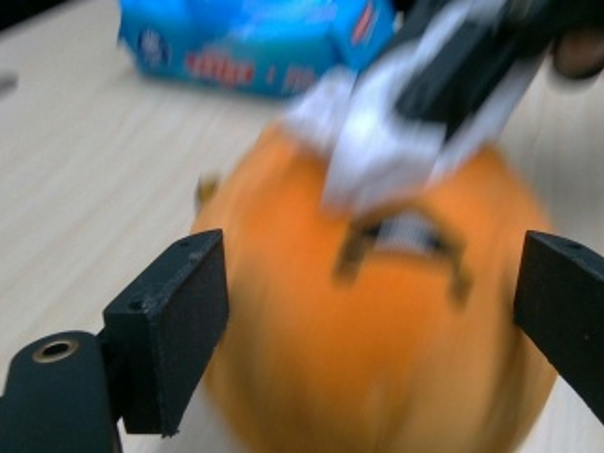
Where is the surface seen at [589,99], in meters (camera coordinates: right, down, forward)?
(0.228, -0.101, 0.305)

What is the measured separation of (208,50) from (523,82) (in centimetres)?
25.1

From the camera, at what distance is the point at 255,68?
1.010 ft

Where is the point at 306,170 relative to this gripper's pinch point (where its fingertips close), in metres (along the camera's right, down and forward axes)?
(-0.018, -0.024, 0.008)

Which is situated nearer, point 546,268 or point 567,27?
point 546,268

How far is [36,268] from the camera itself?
0.753ft

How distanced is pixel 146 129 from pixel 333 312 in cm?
26.8

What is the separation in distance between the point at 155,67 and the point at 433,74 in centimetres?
30.6

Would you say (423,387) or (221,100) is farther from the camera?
(221,100)

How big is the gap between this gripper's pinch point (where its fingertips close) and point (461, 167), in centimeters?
3.9

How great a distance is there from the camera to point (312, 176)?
11.8 centimetres

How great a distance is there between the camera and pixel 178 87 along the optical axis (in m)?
0.356

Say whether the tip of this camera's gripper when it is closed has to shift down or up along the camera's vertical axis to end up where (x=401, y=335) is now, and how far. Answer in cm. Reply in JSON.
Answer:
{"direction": "down", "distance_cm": 1.7}

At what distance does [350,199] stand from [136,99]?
30.1 centimetres

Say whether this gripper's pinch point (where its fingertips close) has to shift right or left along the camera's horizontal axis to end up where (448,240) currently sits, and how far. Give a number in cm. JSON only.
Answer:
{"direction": "right", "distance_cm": 1.9}

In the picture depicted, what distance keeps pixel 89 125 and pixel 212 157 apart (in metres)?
0.112

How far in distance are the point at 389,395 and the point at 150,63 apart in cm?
34.5

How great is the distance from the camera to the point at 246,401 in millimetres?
106

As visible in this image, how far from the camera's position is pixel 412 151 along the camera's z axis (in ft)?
0.331

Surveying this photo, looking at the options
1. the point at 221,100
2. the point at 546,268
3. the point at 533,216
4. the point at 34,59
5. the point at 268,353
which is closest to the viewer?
the point at 546,268

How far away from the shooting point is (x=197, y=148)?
0.294 meters

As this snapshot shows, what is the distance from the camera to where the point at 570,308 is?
0.072 m

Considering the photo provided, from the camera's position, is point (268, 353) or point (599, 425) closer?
point (268, 353)

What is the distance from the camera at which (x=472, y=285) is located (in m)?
0.100

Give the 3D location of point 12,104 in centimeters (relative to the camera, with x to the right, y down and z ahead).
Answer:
(-23.7, -10.0, 35.5)

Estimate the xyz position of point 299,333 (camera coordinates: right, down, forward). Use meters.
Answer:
(0.000, 0.025, 0.097)

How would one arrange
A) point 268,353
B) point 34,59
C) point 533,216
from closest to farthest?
point 268,353 < point 533,216 < point 34,59
